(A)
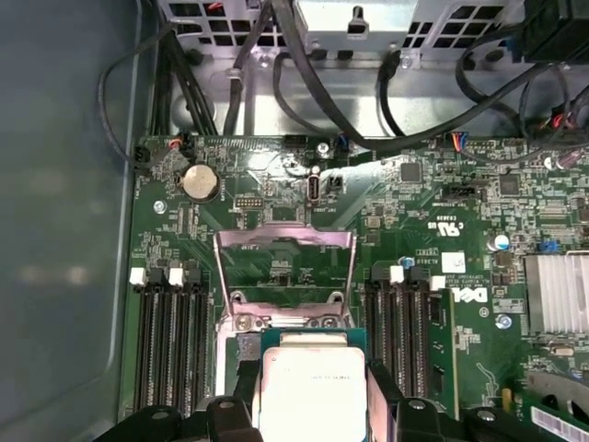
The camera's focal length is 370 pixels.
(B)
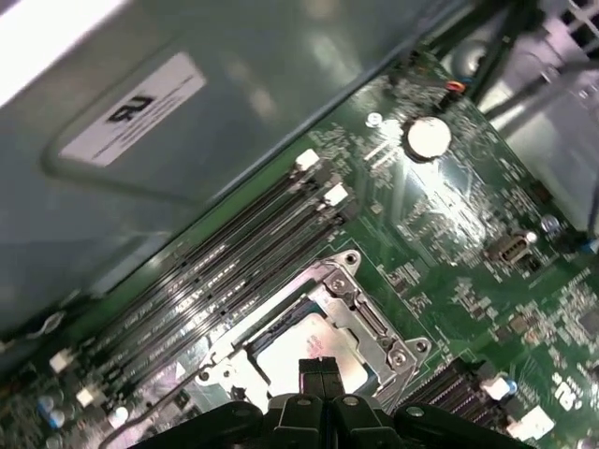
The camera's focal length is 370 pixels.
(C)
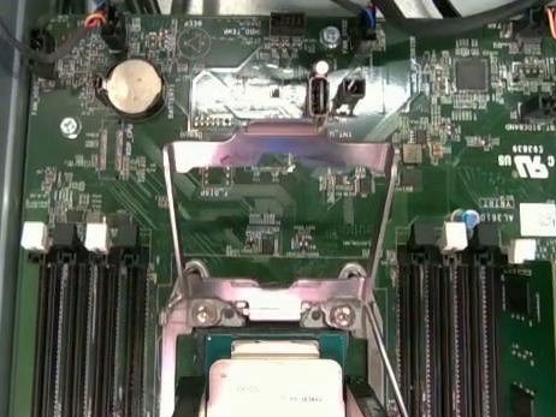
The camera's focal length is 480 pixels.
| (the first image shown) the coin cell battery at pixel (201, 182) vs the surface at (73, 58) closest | the surface at (73, 58) |
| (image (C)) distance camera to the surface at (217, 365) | 154 mm |
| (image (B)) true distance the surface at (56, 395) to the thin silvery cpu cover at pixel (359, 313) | 156 mm |
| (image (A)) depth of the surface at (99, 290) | 182 mm |
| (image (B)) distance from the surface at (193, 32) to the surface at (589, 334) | 219 mm |
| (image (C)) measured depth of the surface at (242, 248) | 168 mm |
